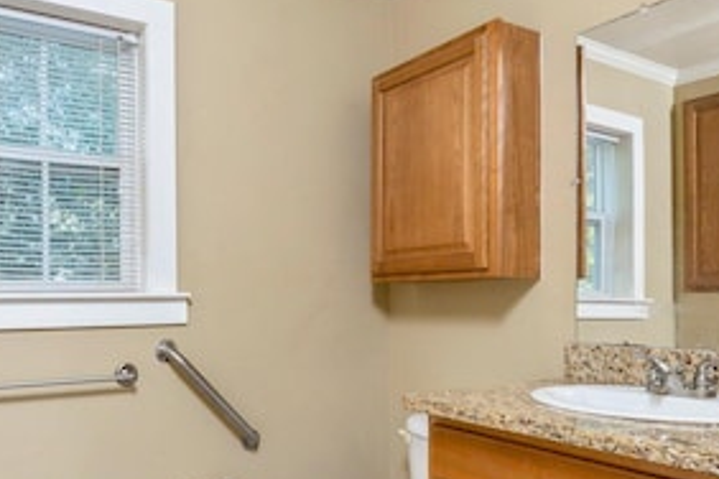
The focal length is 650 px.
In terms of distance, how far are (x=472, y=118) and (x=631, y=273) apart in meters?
0.66

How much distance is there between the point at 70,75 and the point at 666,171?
181cm

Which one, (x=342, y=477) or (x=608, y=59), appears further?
(x=342, y=477)

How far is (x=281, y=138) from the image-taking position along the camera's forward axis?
8.11 ft

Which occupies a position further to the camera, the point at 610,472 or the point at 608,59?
the point at 608,59

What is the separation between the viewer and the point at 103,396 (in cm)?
200

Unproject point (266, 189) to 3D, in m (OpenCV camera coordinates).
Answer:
(-0.35, -0.17, 2.41)

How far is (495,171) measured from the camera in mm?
2041

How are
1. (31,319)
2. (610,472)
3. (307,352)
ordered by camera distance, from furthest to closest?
(307,352) → (31,319) → (610,472)

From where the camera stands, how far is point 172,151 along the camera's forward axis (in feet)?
7.18

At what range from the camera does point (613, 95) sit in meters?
2.01

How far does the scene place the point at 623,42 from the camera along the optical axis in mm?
1987

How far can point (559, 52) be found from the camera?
2.14 m

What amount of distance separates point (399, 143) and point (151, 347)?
1.10m

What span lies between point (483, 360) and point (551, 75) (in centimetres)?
94

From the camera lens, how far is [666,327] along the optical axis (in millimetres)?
1794

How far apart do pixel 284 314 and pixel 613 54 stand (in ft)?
4.40

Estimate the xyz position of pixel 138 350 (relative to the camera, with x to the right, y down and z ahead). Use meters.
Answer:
(-0.73, 0.37, 2.07)

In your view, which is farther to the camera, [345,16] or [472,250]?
[345,16]

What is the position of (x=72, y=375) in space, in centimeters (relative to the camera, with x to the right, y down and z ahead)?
(-90, 43, 193)

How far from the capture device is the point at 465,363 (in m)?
2.35

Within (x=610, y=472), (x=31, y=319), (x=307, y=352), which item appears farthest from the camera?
(x=307, y=352)

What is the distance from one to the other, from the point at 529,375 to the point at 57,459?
1512mm
